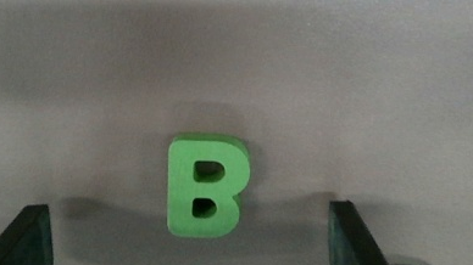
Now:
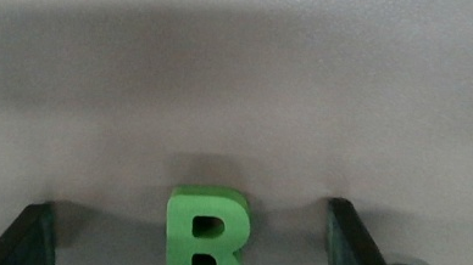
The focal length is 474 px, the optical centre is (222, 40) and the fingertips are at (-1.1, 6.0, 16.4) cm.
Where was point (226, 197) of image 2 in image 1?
[226, 142]
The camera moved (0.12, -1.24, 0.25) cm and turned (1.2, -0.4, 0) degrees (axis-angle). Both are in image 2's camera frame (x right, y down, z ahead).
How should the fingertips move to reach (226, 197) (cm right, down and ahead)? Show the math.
Match in image 1: (226, 142)
Lens distortion: small
Without the rotation = (226, 142) rotated by (-1.2, 0.4, 0) degrees = (229, 152)
Parallax in y = 152 − 197 = -45 px
Pixels from centre = 152 − 40 = 112 px
Depth = (focal length × move down − pixels from centre × move ahead) / parallax = (474 × (-1.24) − 112 × 0.25) / (-45) = (-587.76 − 28) / (-45) = -615.76 / (-45) = 13.7 cm
Right of the camera = (x − centre x) × depth / focal length = (226 − 222) × 13.7 / 474 = 0.1 cm
Down from the camera = (y − centre y) × depth / focal length = (197 − 40) × 13.7 / 474 = 4.5 cm
Offset = (right, down, depth) − fingertips = (0.1, 4.5, 13.7) − (-1.1, 6.0, 16.4) = (1.2, -1.5, -2.7) cm
Would the fingertips close on that exact spot? maybe
